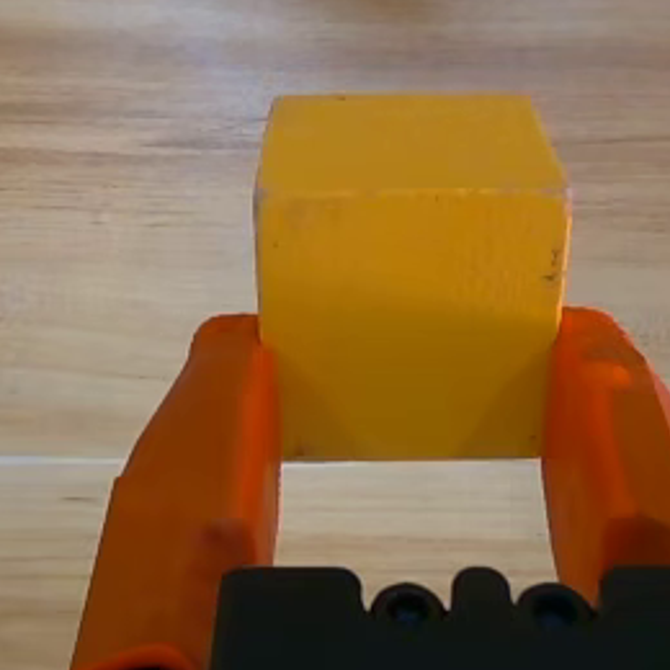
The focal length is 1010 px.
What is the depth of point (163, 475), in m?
0.109
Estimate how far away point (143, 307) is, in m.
0.269
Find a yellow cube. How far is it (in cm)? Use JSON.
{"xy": [408, 207], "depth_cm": 12.5}
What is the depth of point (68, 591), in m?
0.314
